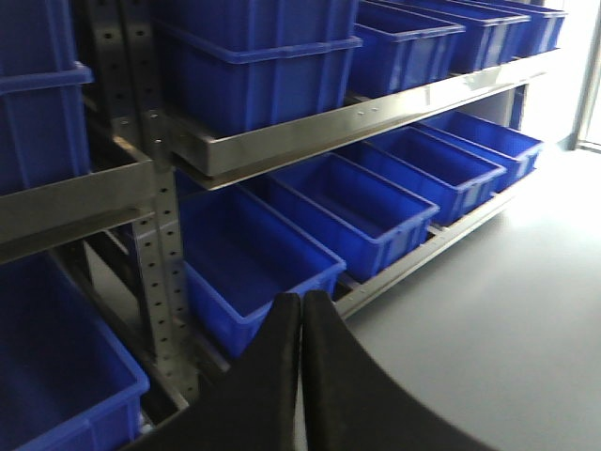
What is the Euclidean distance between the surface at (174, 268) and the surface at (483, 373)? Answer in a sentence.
Between the surface at (174, 268) and the surface at (483, 373), the distance is 95 cm.
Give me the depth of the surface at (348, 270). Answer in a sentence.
The surface at (348, 270) sits 141 cm from the camera.
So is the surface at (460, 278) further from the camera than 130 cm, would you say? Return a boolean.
True
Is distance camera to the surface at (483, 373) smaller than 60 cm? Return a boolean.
False
